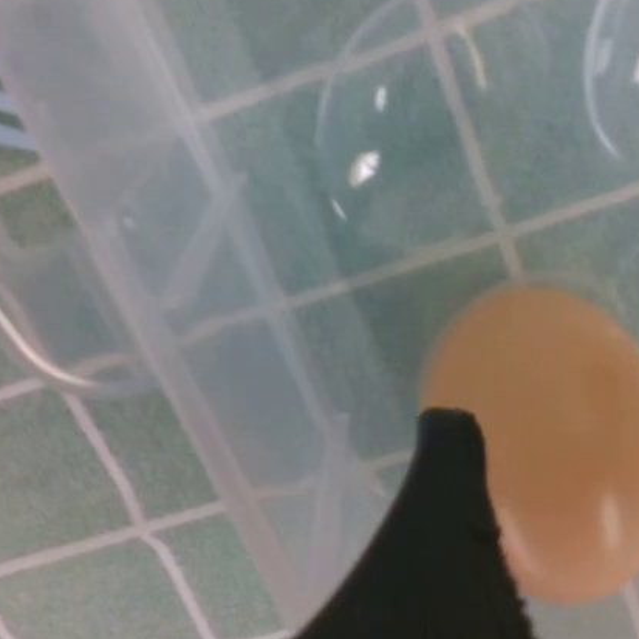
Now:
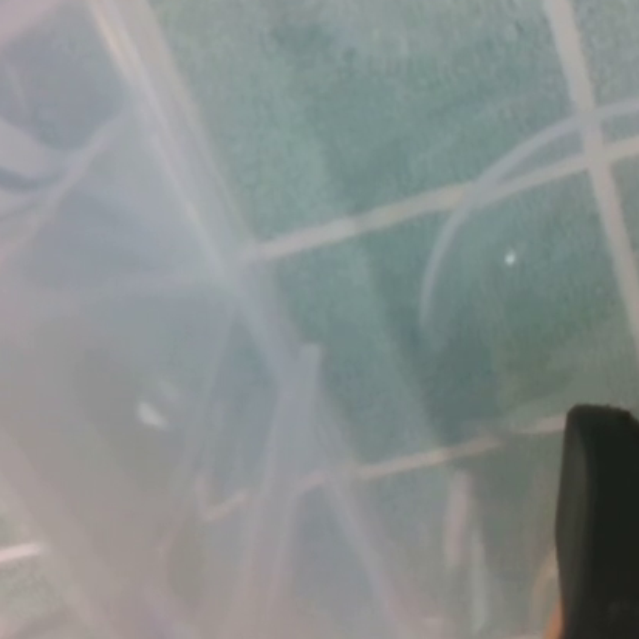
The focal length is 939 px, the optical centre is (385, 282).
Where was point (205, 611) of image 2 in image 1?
[163, 438]
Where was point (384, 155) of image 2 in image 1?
[282, 35]
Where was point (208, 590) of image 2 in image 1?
[165, 417]
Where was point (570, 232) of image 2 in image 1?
[419, 93]
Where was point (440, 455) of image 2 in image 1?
[342, 286]
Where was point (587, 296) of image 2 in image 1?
[436, 145]
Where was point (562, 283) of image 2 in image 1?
[418, 135]
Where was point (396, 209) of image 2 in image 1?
[293, 78]
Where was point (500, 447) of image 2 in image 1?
[384, 277]
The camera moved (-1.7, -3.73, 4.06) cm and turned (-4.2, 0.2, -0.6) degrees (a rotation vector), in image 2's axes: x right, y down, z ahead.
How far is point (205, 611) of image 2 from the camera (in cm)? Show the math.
In image 1: (163, 438)
Lens distortion: small
Without the rotation = (163, 438) rotated by (4.2, -0.2, 0.6) degrees = (160, 366)
Parallax in y = 366 - 611 = -245 px
Pixels from centre = 366 - 282 = 84 px
Depth = (focal length * move down - pixels from centre * move ahead) / parallax = (939 * (-3.73) - 84 * 4.06) / (-245) = (-3502.47 - 341.04) / (-245) = -3843.51 / (-245) = 15.7 cm
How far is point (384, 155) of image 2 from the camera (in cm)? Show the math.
In image 1: (282, 35)
Lens distortion: small
Without the rotation = (282, 35) rotated by (4.2, -0.2, 0.6) degrees = (279, -41)
Parallax in y = -41 - 155 = -196 px
Pixels from centre = -41 - 282 = -323 px
Depth = (focal length * move down - pixels from centre * move ahead) / parallax = (939 * (-3.73) - (-323) * 4.06) / (-196) = (-3502.47 - (-1311.38)) / (-196) = -2191.09 / (-196) = 11.2 cm
